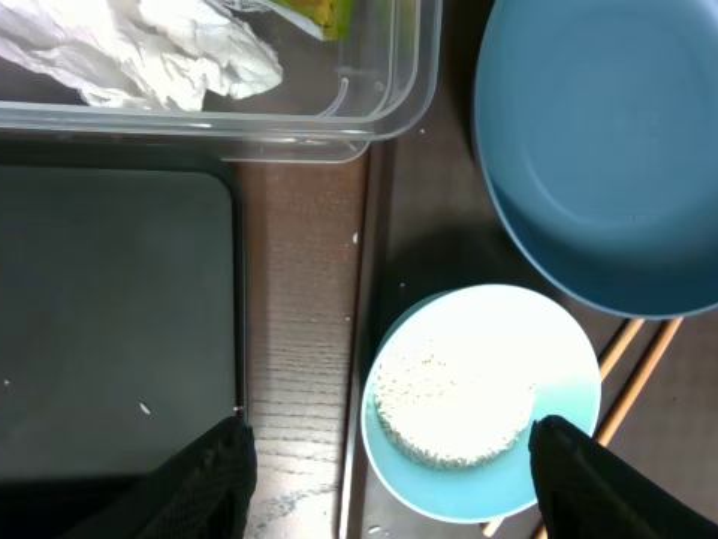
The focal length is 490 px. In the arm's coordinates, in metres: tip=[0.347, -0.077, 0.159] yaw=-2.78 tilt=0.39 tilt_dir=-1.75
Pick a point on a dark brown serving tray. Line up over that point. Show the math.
Dark brown serving tray: pixel (709, 434)
Going straight down, the gripper lands at: (323, 294)
Error right in the image ≈ 0.252 m
Error up in the image ≈ -0.100 m
Image right, in the arm's axes = (cos(yaw), sin(yaw)) = (cos(-2.78), sin(-2.78)) = (-0.935, -0.354)
Image up, in the arm's axes = (-sin(yaw), cos(yaw)) = (0.354, -0.935)
Move = error right · image right + error up · image up = 0.252 · (-0.935, -0.354) + (-0.100) · (0.354, -0.935) = (-0.271, 0.004) m
Goal = tip + move = (0.347, -0.077) + (-0.271, 0.004) = (0.076, -0.073) m
Distance to move = √((-0.271)² + 0.004²) = 0.271 m
Already lined up (within 0.02 m)? 0.271 ≥ 0.02, so no
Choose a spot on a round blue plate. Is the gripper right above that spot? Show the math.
Round blue plate: pixel (660, 178)
Going straight down, the gripper lands at: (323, 294)
Error right in the image ≈ 0.193 m
Error up in the image ≈ 0.064 m
Image right, in the arm's axes = (cos(yaw), sin(yaw)) = (cos(-2.78), sin(-2.78)) = (-0.935, -0.354)
Image up, in the arm's axes = (-sin(yaw), cos(yaw)) = (0.354, -0.935)
Move = error right · image right + error up · image up = 0.193 · (-0.935, -0.354) + 0.064 · (0.354, -0.935) = (-0.158, -0.128) m
Goal = tip + move = (0.347, -0.077) + (-0.158, -0.128) = (0.189, -0.205) m
Distance to move = √((-0.158)² + (-0.128)²) = 0.203 m
Lined up (within 0.02 m)? 0.203 ≥ 0.02, so no
